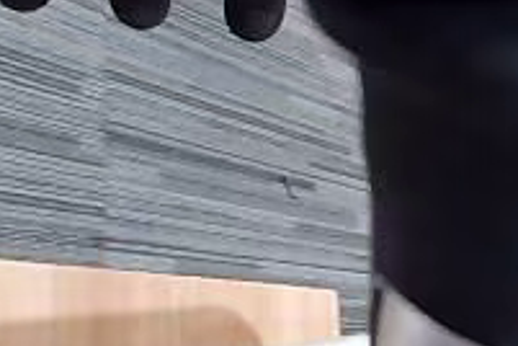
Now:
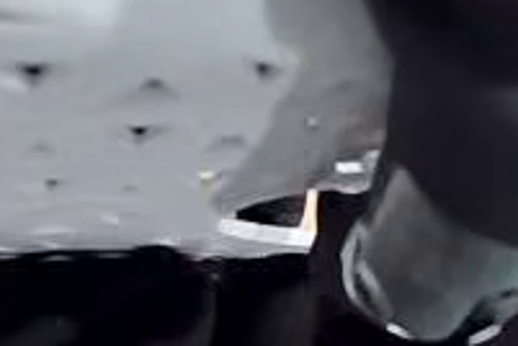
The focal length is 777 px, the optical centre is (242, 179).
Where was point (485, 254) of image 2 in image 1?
on the gripper
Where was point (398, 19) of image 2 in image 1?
on the gripper
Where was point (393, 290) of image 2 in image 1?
on the gripper
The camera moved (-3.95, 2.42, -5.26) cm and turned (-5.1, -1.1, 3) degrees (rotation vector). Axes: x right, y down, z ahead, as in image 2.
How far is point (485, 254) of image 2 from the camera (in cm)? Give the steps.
In image 1: it moves with the camera, so can't triangulate
Depth ≈ 9.2 cm
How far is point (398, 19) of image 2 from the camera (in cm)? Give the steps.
In image 1: it moves with the camera, so can't triangulate
Depth ≈ 6.8 cm
